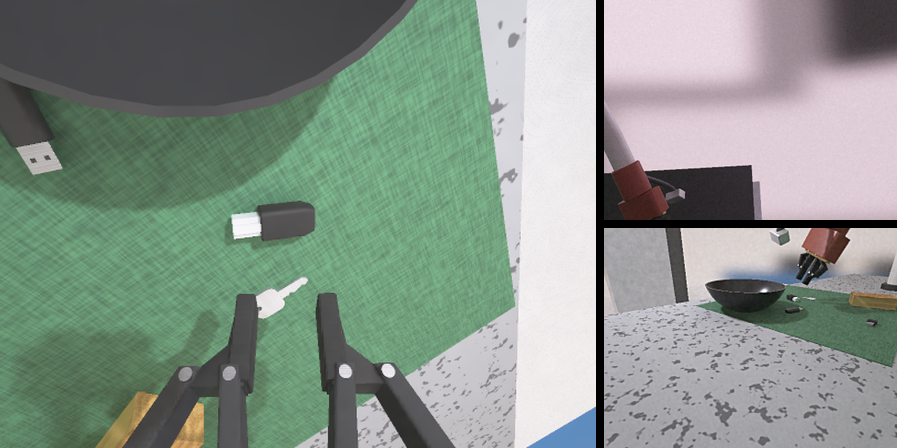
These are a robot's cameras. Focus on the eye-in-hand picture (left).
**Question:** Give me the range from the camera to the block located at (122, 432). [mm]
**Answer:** Roughly 175mm.

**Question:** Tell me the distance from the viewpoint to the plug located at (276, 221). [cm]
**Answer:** The depth is 15.1cm.

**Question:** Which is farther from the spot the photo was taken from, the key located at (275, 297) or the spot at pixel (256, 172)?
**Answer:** The key located at (275, 297) is further away.

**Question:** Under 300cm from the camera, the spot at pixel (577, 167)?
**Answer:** Yes

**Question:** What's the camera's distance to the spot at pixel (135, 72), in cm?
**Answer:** The depth is 8.5cm.

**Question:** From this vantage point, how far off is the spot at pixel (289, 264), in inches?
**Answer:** Depth: 7.2in.

